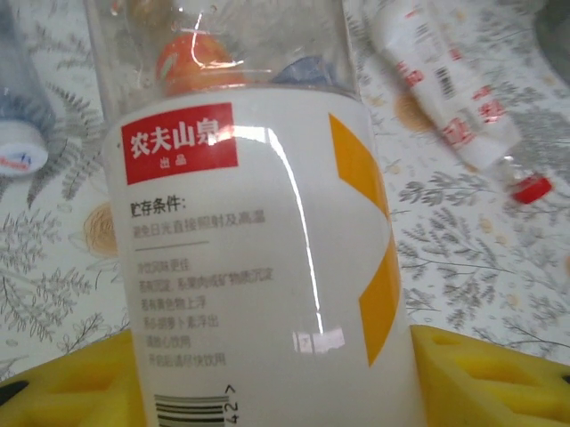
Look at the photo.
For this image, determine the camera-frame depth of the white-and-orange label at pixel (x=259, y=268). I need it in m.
Measured from the camera, the white-and-orange label at pixel (x=259, y=268) is 0.056m away.

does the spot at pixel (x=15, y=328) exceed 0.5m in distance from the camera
no

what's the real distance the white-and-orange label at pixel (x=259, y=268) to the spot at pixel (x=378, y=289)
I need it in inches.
The distance from the white-and-orange label at pixel (x=259, y=268) to the spot at pixel (x=378, y=289) is 0.9in.

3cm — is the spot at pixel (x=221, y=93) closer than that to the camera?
no

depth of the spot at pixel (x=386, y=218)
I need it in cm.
The spot at pixel (x=386, y=218) has a depth from the camera of 7.1cm.

